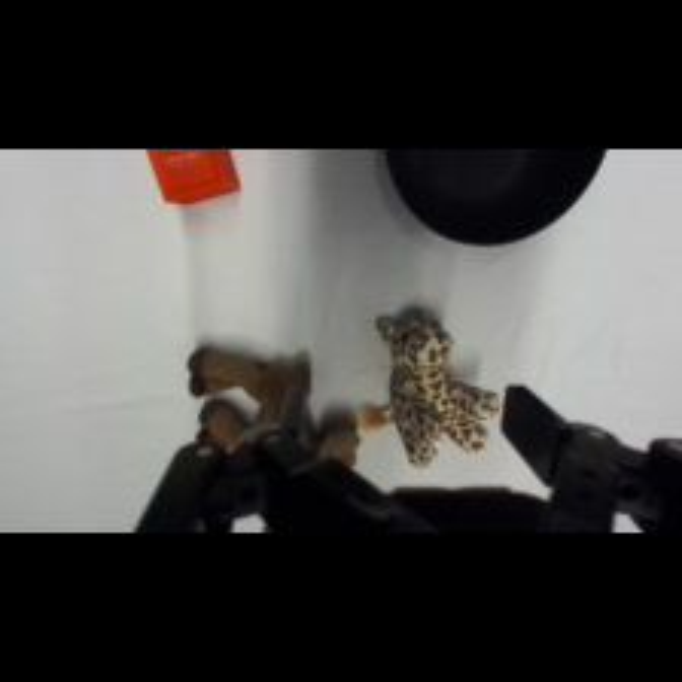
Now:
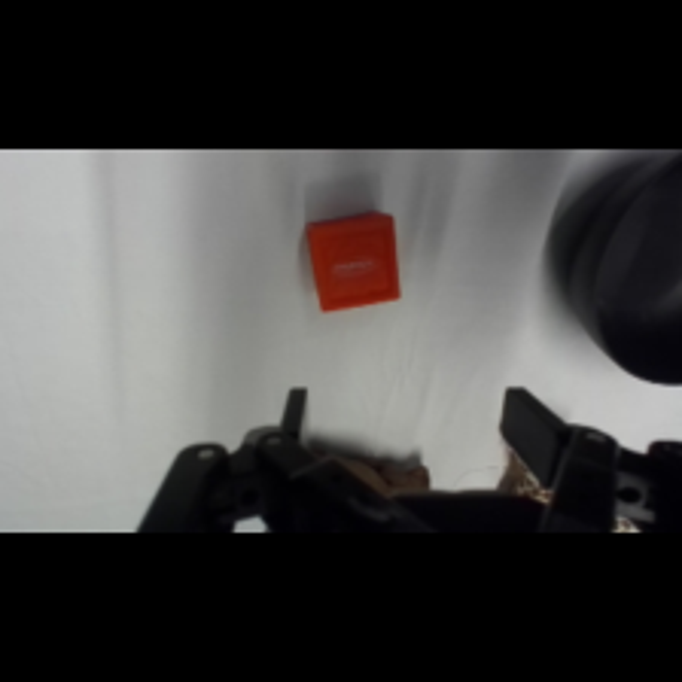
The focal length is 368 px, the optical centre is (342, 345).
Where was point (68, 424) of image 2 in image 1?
[4, 340]
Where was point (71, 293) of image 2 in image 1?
out of view
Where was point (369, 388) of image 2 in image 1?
[248, 292]
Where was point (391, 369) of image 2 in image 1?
[264, 273]
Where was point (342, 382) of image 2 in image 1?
[223, 287]
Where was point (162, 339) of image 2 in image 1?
[68, 257]
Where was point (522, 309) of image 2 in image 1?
[369, 206]
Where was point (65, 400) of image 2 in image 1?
out of view
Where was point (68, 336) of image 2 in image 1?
out of view
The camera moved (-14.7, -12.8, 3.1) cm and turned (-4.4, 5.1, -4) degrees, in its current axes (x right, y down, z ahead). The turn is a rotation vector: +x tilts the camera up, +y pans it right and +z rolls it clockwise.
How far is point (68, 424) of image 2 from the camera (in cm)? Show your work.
Match in image 1: (4, 340)
Lens distortion: small
With the camera's turn undone = (4, 340) rotated by (4.4, -5.1, 4) degrees = (-62, 283)
Shift in y = 283 - 424 = -141 px
Pixels from centre = 283 - 345 = -62 px
Depth = (focal length * move down - pixels from centre * move ahead) / shift = (368 * (-12.8) - (-62) * 3.1) / (-141) = (-4710.4 - (-192.2)) / (-141) = -4518.2 / (-141) = 32.0 cm
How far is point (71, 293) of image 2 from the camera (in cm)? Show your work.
Match in image 1: out of view, so can't triangulate
Depth: about 27.8 cm
